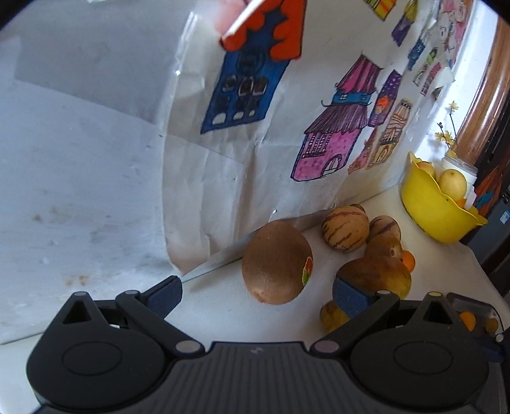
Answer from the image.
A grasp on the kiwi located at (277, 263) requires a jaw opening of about 5.1 cm.
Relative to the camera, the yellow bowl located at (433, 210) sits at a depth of 33.8 cm.
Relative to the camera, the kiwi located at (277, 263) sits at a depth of 15.8 cm.
